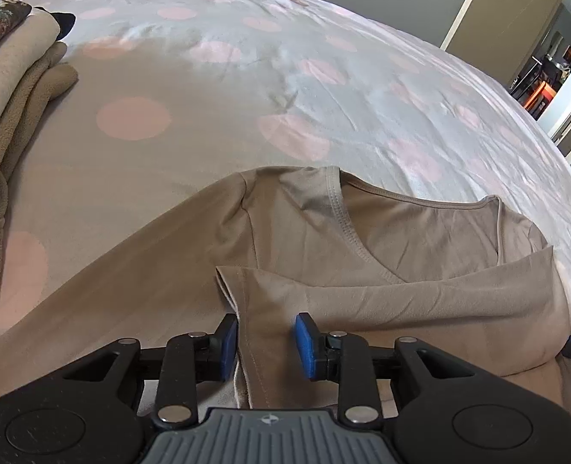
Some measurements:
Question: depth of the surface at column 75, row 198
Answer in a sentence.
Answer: The camera is 19 centimeters from the surface at column 75, row 198.

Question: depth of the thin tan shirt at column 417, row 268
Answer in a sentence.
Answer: The camera is 25 centimeters from the thin tan shirt at column 417, row 268.

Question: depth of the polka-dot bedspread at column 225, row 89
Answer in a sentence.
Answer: The camera is 31 centimeters from the polka-dot bedspread at column 225, row 89.

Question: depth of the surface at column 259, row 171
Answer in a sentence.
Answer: The camera is 23 centimeters from the surface at column 259, row 171.

